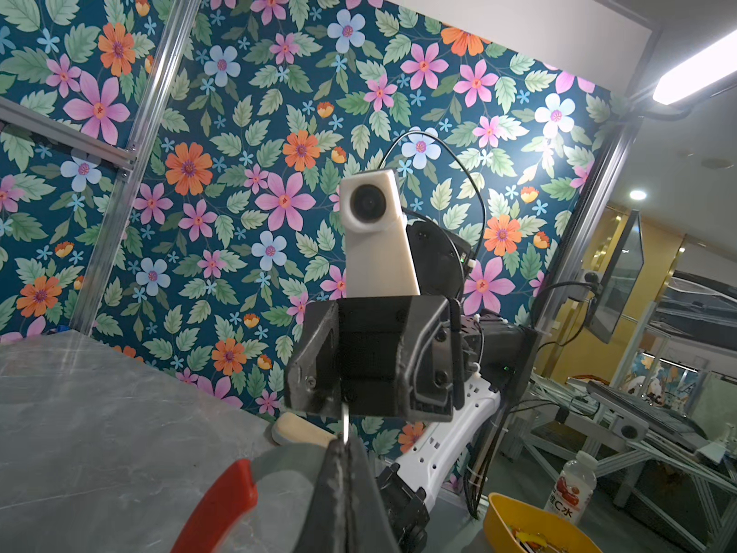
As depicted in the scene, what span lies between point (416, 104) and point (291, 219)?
1.228ft

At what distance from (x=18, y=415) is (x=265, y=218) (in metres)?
0.52

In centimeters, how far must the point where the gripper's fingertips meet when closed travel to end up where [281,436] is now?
60.9

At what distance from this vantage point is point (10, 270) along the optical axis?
537 millimetres

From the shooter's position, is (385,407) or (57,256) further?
(57,256)

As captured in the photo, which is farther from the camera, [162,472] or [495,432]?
[495,432]

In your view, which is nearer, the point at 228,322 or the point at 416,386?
the point at 416,386

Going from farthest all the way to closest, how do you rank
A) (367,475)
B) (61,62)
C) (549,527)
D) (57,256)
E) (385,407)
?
(549,527)
(57,256)
(61,62)
(385,407)
(367,475)

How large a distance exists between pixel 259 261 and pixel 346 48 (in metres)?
0.50

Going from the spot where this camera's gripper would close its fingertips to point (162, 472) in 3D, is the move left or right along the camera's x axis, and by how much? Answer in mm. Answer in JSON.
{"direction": "left", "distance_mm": 311}

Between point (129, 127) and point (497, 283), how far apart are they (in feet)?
2.99

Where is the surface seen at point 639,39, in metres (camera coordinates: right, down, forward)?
(0.634, -0.519, 0.779)

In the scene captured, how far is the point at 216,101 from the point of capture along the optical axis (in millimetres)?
713

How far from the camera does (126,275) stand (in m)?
0.73

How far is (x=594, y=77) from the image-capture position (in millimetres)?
774

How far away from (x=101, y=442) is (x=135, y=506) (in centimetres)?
12.9

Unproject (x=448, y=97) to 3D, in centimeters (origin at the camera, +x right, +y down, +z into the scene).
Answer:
(17.7, -37.4, 70.9)

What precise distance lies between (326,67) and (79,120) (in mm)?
510

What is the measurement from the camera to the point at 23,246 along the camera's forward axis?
0.55 metres

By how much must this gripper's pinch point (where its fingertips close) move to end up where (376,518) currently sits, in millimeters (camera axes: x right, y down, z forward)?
(9, -7, -33)

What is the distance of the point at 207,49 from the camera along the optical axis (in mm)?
708

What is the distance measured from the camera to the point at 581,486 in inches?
29.33

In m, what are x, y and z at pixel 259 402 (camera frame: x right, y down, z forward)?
(-0.276, 0.294, 0.754)

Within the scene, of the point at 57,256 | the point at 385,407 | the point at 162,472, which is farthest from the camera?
the point at 57,256

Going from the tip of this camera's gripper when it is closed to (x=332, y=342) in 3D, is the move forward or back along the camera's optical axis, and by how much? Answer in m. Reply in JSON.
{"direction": "forward", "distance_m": 0.086}

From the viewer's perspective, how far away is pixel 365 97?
708 millimetres

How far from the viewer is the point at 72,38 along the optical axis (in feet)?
1.66
